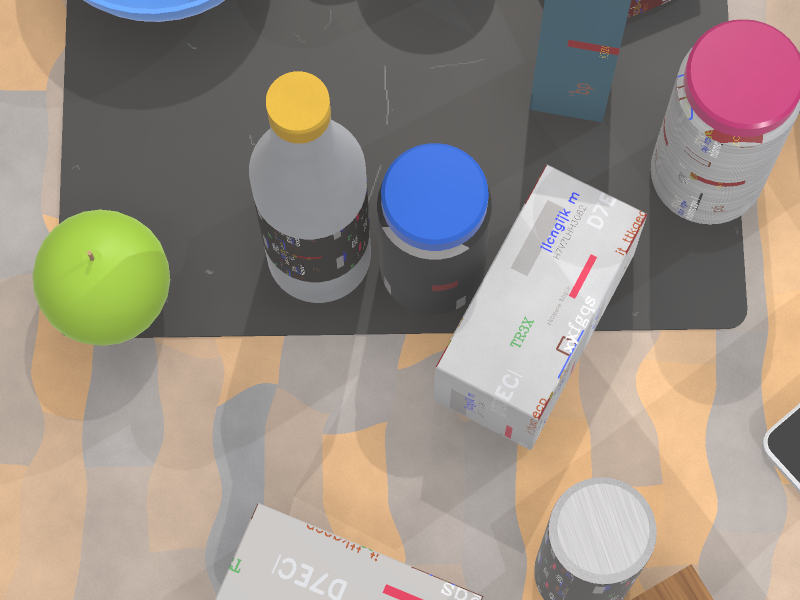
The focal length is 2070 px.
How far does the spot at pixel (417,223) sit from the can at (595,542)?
Straight-line distance, the can at (595,542) to the spot at pixel (417,223): 7.4 in.

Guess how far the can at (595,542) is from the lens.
The range from the camera to the can at (595,542) is 39.7 in.

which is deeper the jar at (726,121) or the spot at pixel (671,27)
Given the jar at (726,121) and the spot at pixel (671,27), the farther one from the lens is the spot at pixel (671,27).

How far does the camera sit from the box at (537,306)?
Judging by eye, the box at (537,306) is 43.5 in from the camera.

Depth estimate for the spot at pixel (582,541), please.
Measured from the camera, the spot at pixel (582,541) is 39.8 in away.

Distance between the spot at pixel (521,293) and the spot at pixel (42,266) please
From the spot at pixel (521,293) to the spot at pixel (42,266) it is 10.3 in.

